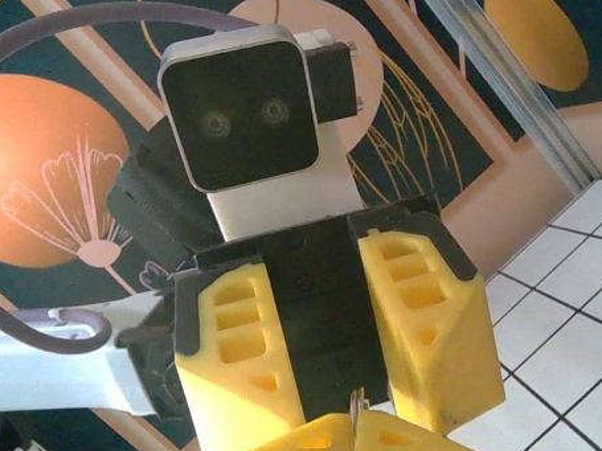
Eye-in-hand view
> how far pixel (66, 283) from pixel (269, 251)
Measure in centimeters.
68 centimetres.
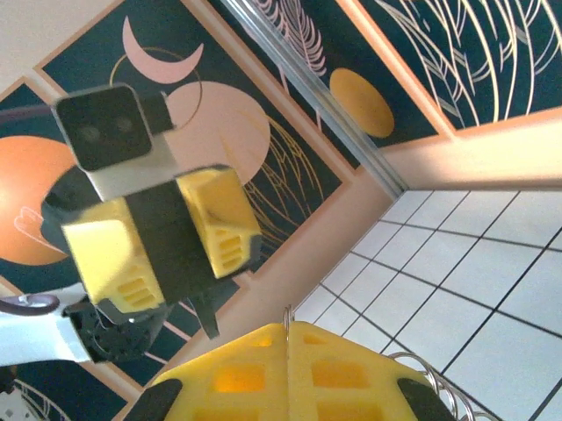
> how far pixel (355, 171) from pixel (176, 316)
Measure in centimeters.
54 centimetres.
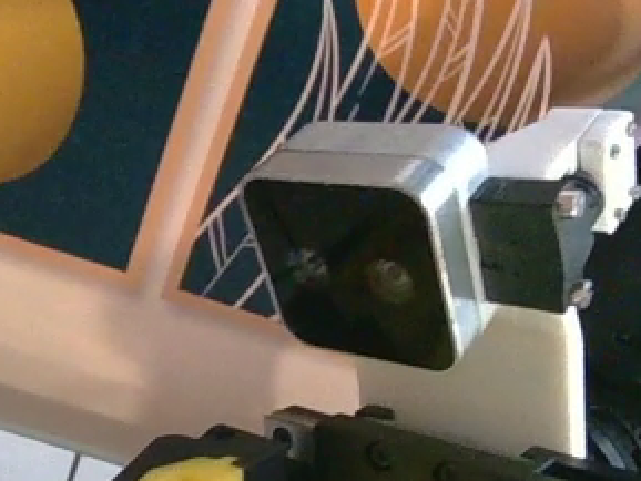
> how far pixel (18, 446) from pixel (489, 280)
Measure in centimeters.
51 centimetres.
